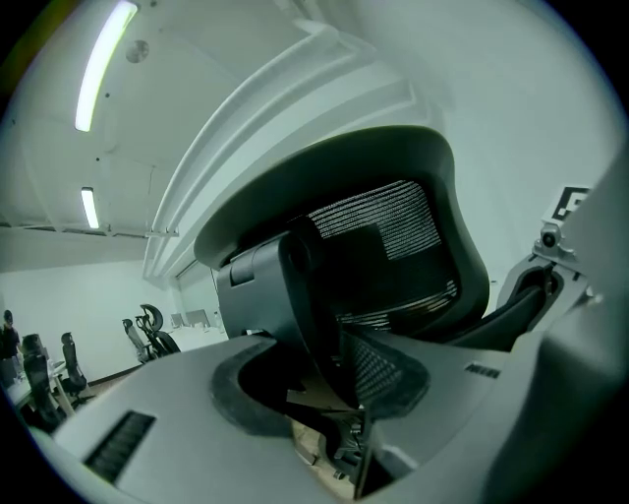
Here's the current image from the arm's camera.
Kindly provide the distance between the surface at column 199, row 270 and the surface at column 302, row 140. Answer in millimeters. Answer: 2290 millimeters
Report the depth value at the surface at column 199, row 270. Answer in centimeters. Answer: 196.7 centimeters
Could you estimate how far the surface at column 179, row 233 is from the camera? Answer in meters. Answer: 1.498 meters
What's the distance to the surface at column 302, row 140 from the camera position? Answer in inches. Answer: 34.5 inches
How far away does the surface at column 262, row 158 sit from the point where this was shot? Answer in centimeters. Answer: 95.9 centimeters
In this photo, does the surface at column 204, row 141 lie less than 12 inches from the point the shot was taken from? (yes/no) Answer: no
